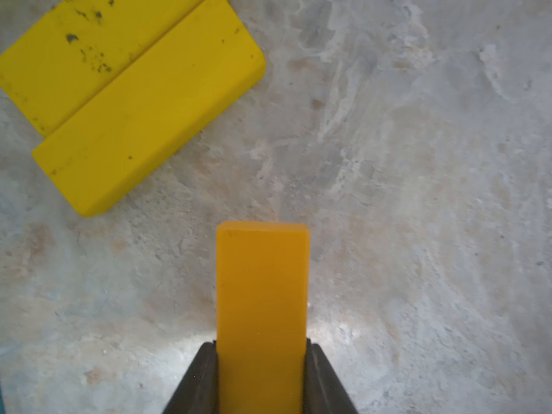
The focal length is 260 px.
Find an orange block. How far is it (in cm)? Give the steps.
Pixel: (262, 251)
Endpoints: (216, 324), (305, 325)
Apparent size = √((305 − 216)² + (325 − 324)²) = 89 px
Actual size ≈ 2.7 cm
Distance = focal length × actual size / apparent size = 260 × 2.7 / 89 = 7.9 cm
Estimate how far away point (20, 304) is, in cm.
10.5
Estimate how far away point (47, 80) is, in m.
0.086
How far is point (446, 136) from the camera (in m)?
0.106
